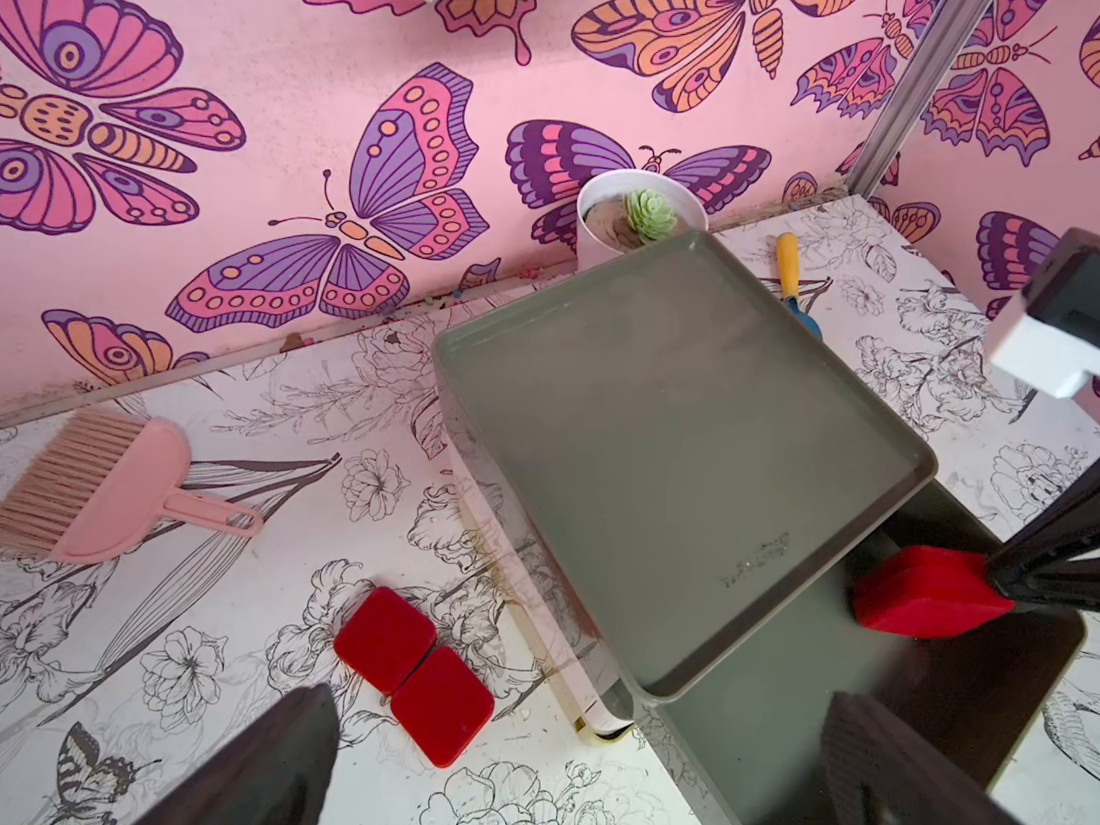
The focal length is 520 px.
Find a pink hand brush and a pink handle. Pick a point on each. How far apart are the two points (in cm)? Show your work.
Pink hand brush: pixel (91, 496), depth ~ 41.8 cm
Pink handle: pixel (184, 505), depth ~ 42.8 cm
Gap in the image plane ~ 6.8 cm
Depth gap = 42.8 - 41.8 = 1.0 cm
Total distance = sqrt(gap in the image plane**2 + depth gap**2) = sqrt(6.8**2 + 1.0**2) = 6.9 cm
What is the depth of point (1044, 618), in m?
0.26
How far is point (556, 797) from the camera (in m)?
0.36
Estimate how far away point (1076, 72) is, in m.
0.55
